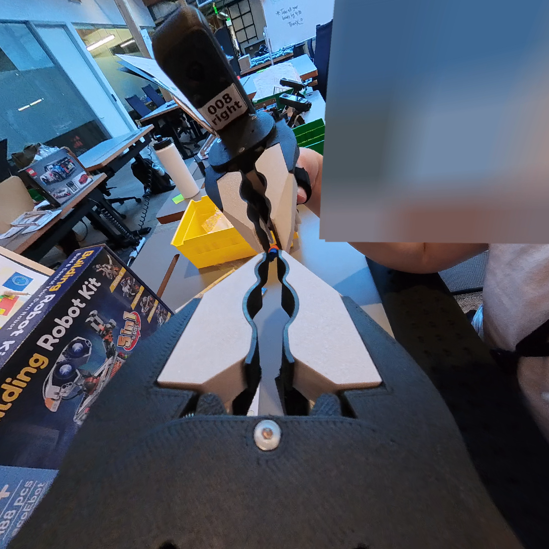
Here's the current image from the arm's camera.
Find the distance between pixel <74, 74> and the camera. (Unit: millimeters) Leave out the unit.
4708
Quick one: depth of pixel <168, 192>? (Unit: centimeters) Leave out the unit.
332.9
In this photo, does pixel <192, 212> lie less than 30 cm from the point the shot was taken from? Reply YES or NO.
NO
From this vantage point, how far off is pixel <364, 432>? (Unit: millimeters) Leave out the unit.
50
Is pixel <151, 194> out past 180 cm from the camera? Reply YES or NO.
YES
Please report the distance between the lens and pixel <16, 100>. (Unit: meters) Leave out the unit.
3.667
